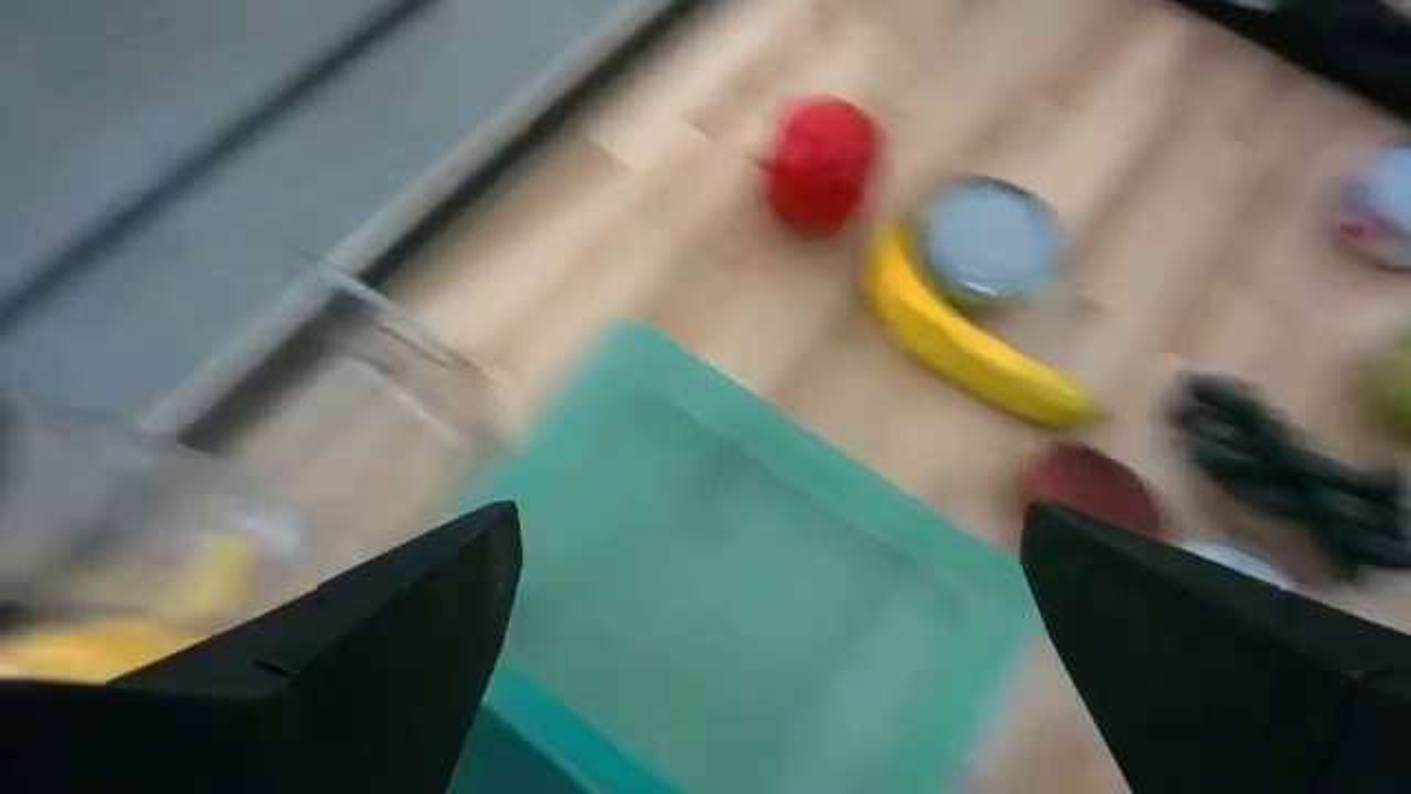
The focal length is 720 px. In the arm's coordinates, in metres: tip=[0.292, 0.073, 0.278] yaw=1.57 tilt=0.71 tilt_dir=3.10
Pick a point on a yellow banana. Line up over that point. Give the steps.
Yellow banana: at (1017, 382)
Where the gripper would land: (715, 628)
Offset right in the picture ~ 0.173 m
Offset up in the picture ~ 0.133 m
Picture right, in the arm's axes = (cos(yaw), sin(yaw)) = (cos(1.57), sin(1.57)) = (0.001, 1.000)
Picture up, in the arm's axes = (-sin(yaw), cos(yaw)) = (-1.000, 0.001)
Move = offset right * picture right + offset up * picture up = 0.173 * (0.001, 1.000) + 0.133 * (-1.000, 0.001) = (-0.133, 0.173) m
Target = tip + move = (0.292, 0.073) + (-0.133, 0.173) = (0.159, 0.246) m
Length of the move = sqrt((-0.133)**2 + 0.173**2) = 0.218 m
Lined up already (within 0.02 m)? 0.218 >= 0.02, so no
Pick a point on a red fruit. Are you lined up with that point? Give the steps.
Red fruit: at (821, 164)
Where the gripper would land: (715, 628)
Offset right in the picture ~ 0.058 m
Offset up in the picture ~ 0.248 m
Picture right, in the arm's axes = (cos(yaw), sin(yaw)) = (cos(1.57), sin(1.57)) = (0.001, 1.000)
Picture up, in the arm's axes = (-sin(yaw), cos(yaw)) = (-1.000, 0.001)
Move = offset right * picture right + offset up * picture up = 0.058 * (0.001, 1.000) + 0.248 * (-1.000, 0.001) = (-0.248, 0.058) m
Target = tip + move = (0.292, 0.073) + (-0.248, 0.058) = (0.044, 0.131) m
Length of the move = sqrt((-0.248)**2 + 0.058**2) = 0.255 m
Lined up (within 0.02 m)? 0.255 >= 0.02, so no
